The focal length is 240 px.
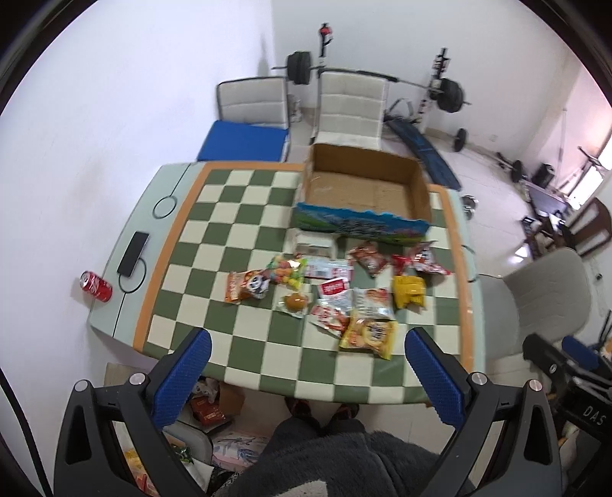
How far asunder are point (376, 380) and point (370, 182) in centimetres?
45.4

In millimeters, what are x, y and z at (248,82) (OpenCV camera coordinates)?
(-278, -771, 827)

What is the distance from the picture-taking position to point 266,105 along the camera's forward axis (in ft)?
2.995

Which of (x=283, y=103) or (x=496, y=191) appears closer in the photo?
(x=283, y=103)

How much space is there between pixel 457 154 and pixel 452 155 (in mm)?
103

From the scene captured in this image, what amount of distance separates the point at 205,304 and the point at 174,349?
11.1 centimetres

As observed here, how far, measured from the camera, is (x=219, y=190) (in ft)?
1.831

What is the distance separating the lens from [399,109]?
70.63 inches

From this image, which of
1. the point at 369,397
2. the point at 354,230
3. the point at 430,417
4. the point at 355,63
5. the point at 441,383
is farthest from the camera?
the point at 355,63

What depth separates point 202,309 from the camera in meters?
0.403

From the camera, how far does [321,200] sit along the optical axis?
0.532 metres

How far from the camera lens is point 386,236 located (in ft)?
1.491

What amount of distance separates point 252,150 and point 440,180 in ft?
4.285

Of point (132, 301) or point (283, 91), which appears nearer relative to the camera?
point (132, 301)

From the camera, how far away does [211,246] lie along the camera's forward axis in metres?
0.474

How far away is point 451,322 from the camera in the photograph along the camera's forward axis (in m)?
0.390

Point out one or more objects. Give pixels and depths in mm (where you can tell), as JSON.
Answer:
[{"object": "orange cracker bag", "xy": [368, 333], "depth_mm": 355}, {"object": "phone", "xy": [132, 254], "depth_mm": 455}, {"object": "panda packet", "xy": [248, 285], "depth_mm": 398}, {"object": "checkered table", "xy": [237, 213], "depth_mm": 518}, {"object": "yellow bag", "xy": [408, 291], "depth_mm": 397}, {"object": "red soda can", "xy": [95, 286]}]

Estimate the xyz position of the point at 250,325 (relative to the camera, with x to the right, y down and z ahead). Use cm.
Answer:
(-10.5, 12.6, 39.1)
